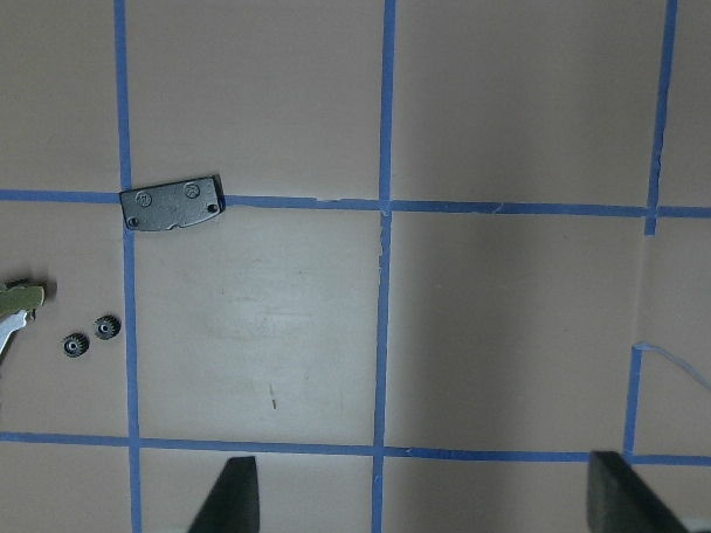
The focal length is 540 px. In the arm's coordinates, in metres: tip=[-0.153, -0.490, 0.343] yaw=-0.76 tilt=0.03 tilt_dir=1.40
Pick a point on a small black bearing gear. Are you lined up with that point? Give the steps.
Small black bearing gear: pixel (108, 326)
Where the gripper would land: (400, 299)
Gap right in the picture ≈ -0.277 m
Gap up in the picture ≈ -0.021 m
Picture right, in the arm's axes = (cos(yaw), sin(yaw)) = (cos(-0.76), sin(-0.76)) = (0.725, -0.689)
Picture up, in the arm's axes = (-sin(yaw), cos(yaw)) = (0.689, 0.725)
Move = gap right × picture right + gap up × picture up = -0.277 × (0.725, -0.689) + (-0.021) × (0.689, 0.725) = (-0.215, 0.176) m
Goal = tip + move = (-0.153, -0.490) + (-0.215, 0.176) = (-0.368, -0.314) m
Distance to move = √((-0.215)² + 0.176²) = 0.278 m
Lined up (within 0.02 m)? 0.278 ≥ 0.02, so no
